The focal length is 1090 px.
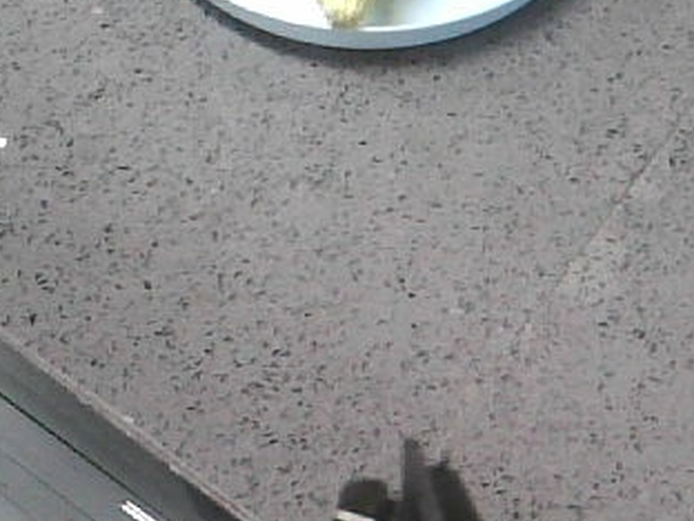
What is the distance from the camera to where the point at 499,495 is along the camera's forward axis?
30.5 centimetres

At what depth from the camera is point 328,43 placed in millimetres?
374

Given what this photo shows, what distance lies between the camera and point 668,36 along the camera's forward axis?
387mm

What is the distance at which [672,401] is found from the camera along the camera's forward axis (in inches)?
12.50

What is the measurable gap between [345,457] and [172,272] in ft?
0.265

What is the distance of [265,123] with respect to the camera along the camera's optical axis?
0.369 meters

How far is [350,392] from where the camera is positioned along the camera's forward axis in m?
0.320

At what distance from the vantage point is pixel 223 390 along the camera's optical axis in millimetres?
321

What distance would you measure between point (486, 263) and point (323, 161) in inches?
2.54

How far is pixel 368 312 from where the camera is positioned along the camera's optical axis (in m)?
0.333

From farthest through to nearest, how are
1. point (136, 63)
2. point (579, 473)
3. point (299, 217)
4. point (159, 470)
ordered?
1. point (136, 63)
2. point (299, 217)
3. point (159, 470)
4. point (579, 473)

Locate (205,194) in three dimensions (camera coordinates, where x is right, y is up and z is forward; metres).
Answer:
(-0.046, 0.021, 0.355)

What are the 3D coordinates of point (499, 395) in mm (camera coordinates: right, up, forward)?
(45, -39, 319)

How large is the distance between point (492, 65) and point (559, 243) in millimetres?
74

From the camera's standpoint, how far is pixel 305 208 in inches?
13.86

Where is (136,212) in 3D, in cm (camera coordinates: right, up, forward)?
(-6.7, 1.5, 35.2)

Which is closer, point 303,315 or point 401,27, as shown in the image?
point 303,315

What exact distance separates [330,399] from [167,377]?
1.90 inches

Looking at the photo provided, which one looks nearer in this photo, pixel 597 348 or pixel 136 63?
pixel 597 348

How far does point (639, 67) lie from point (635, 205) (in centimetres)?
5.8

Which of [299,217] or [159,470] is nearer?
[159,470]

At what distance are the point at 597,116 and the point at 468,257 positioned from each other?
0.236 feet

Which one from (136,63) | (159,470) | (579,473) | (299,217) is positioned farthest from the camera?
(136,63)
